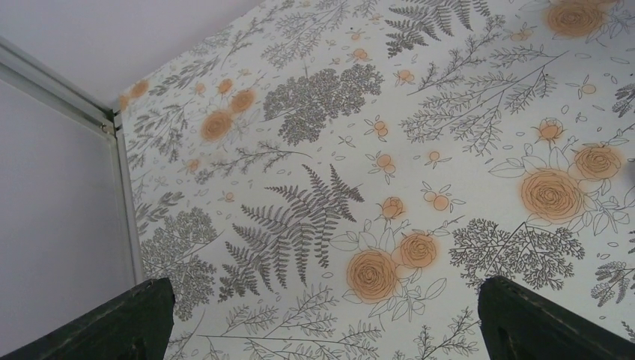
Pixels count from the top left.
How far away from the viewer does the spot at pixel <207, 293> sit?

0.291 m

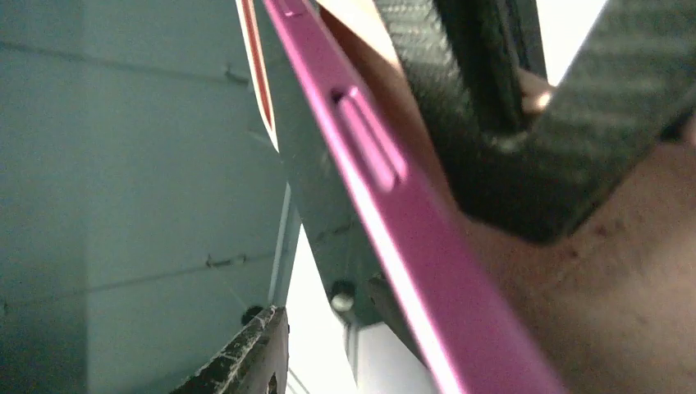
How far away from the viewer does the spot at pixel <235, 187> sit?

2.687 m

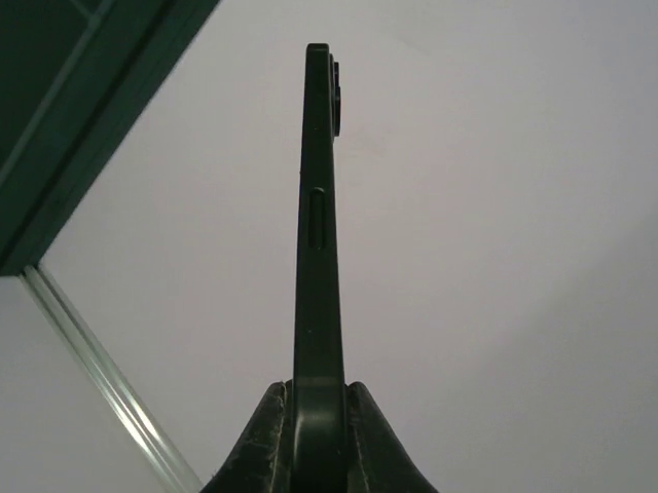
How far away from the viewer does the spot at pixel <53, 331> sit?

0.656 m

